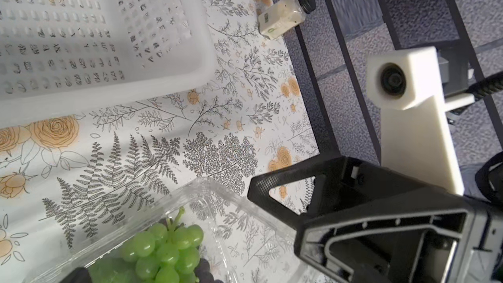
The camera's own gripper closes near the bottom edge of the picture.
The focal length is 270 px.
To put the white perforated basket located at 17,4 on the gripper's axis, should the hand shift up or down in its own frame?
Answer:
To aim directly at the white perforated basket located at 17,4, the end effector must shift, in its own frame, up.
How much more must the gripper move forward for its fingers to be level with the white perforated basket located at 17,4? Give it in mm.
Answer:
The white perforated basket located at 17,4 is 206 millimetres ahead.
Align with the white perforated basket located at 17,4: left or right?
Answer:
Left, that's it.
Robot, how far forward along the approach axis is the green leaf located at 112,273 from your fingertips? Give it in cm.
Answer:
Close to 7.9 centimetres.
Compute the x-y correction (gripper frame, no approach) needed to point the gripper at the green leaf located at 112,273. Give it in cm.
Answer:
The in-plane displacement from the gripper axis to the green leaf located at 112,273 amounts to 8.5 centimetres left and 10.8 centimetres down.
